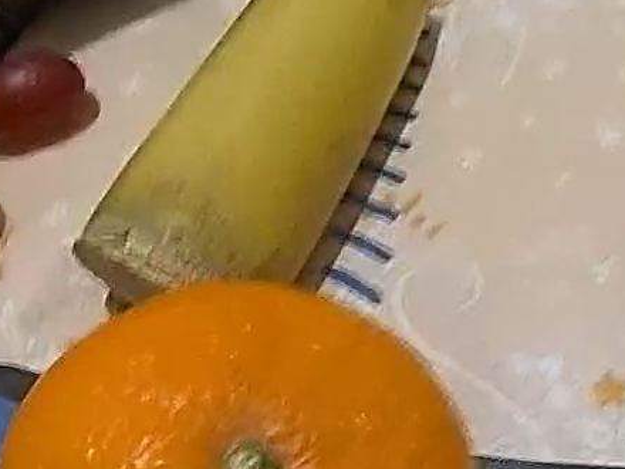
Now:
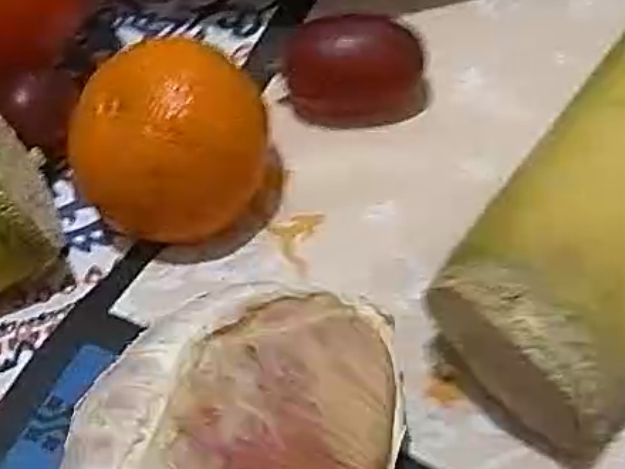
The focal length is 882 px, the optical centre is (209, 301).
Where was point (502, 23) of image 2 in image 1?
[161, 33]
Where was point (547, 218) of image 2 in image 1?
[151, 167]
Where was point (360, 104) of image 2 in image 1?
[35, 130]
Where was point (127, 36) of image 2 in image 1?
out of view
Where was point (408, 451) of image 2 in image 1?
hidden
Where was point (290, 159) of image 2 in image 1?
out of view
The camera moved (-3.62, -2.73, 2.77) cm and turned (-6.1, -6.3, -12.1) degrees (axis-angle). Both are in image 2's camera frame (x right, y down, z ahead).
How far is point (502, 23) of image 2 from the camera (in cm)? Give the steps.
In image 1: (161, 33)
Lens distortion: too large to triangulate
Depth by eye ≈ 17.5 cm
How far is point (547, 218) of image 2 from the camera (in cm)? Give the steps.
In image 1: (151, 167)
Lens distortion: too large to triangulate
Depth by eye ≈ 12.3 cm
